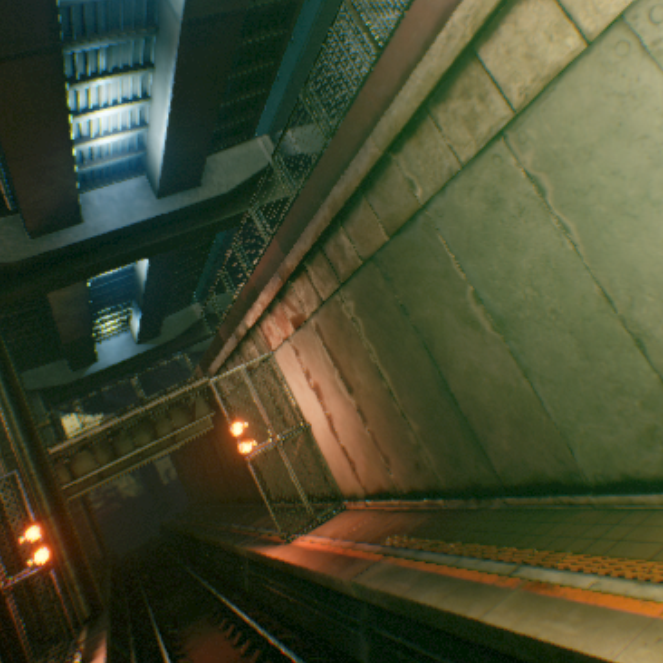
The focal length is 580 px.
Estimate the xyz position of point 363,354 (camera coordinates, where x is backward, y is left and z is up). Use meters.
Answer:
(-12.95, -0.65, -0.42)

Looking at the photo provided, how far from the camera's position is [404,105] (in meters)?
8.18

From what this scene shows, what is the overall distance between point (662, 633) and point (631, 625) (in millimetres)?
325

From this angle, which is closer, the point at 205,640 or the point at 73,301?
the point at 205,640

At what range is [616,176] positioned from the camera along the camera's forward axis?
630 cm

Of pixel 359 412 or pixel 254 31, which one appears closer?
pixel 359 412

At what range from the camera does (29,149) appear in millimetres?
17020

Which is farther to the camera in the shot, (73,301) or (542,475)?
(73,301)

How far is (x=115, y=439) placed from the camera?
85.4 ft

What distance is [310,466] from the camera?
19130 millimetres

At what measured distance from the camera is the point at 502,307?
8.65 metres

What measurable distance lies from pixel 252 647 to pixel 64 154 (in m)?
15.4

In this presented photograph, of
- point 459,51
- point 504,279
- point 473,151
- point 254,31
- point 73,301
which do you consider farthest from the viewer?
point 73,301

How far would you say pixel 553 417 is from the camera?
8763 millimetres

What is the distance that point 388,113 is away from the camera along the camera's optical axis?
336 inches

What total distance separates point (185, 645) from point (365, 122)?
14868mm

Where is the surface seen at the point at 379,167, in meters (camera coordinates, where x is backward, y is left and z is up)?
(-9.57, -0.79, 2.79)

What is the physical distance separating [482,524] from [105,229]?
19.4 metres

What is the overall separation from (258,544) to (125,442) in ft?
34.4

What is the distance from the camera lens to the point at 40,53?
44.6ft

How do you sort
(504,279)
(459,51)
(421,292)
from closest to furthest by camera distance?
(459,51)
(504,279)
(421,292)

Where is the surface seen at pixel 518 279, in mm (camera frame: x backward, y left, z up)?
(-8149, -2540, 761)

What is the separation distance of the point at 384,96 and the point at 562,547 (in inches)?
268
